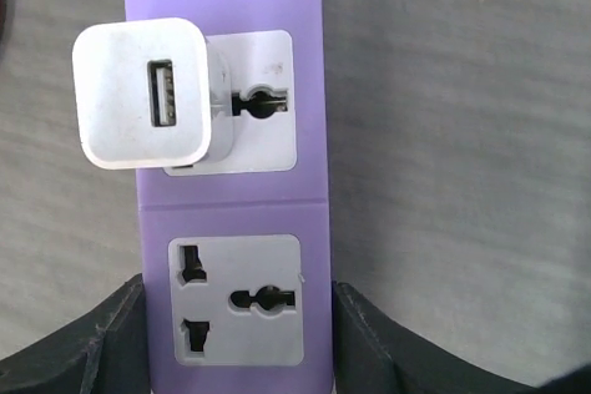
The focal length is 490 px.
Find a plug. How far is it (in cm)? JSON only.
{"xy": [152, 87], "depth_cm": 9.1}
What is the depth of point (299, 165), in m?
0.115
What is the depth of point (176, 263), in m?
0.122
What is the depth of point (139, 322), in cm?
11.6
